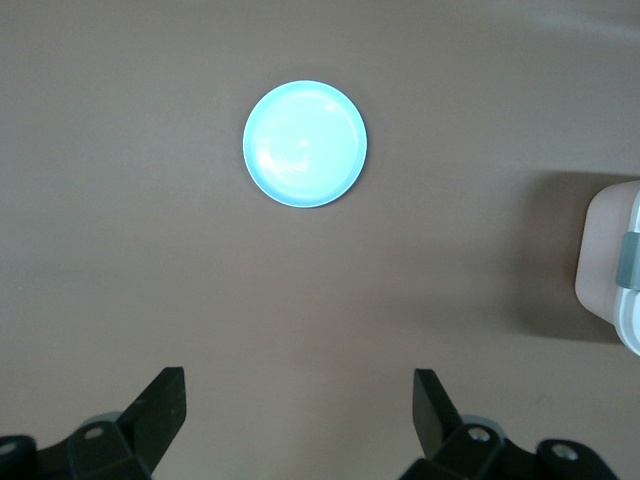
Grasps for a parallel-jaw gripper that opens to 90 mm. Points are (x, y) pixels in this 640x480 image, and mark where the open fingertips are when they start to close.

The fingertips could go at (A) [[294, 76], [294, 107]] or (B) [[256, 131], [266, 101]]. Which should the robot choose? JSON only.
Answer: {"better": "A", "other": "too_narrow"}

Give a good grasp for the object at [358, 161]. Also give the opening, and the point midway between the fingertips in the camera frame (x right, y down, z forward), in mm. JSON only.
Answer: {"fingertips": [[240, 136], [268, 135]], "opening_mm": 43, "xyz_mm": [-105, -165, 592]}

